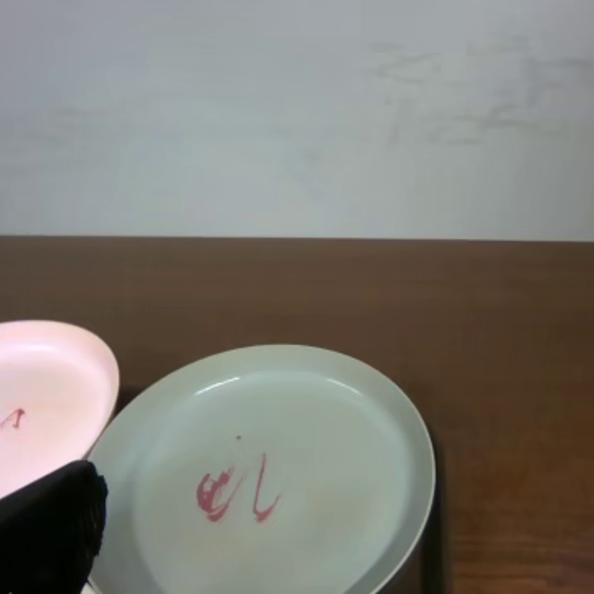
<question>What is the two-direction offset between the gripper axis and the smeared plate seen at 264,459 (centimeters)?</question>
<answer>5.6 cm left, then 15.1 cm down</answer>
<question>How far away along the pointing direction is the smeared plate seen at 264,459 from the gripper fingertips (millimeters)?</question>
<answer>178 mm</answer>
